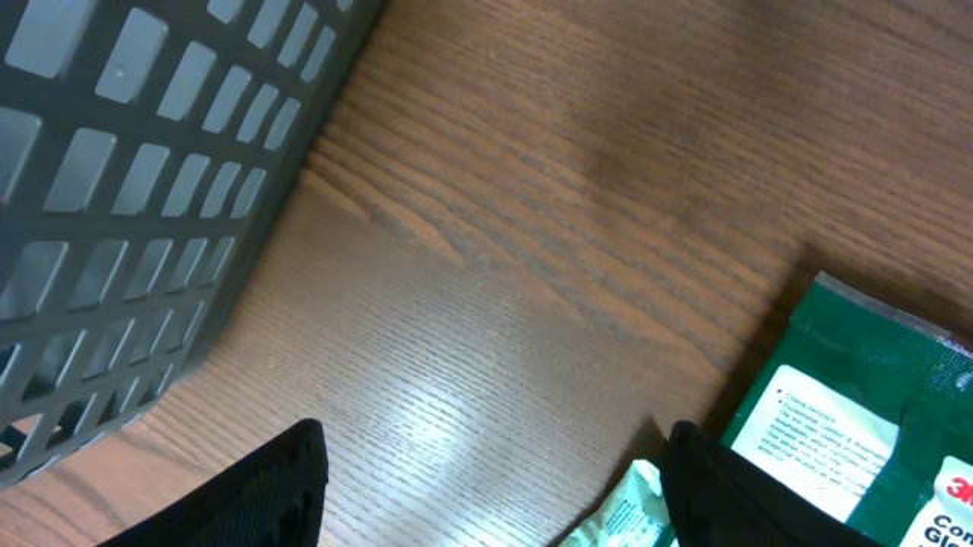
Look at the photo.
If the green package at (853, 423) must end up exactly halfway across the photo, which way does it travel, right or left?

Left

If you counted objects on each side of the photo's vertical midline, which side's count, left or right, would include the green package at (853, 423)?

Right

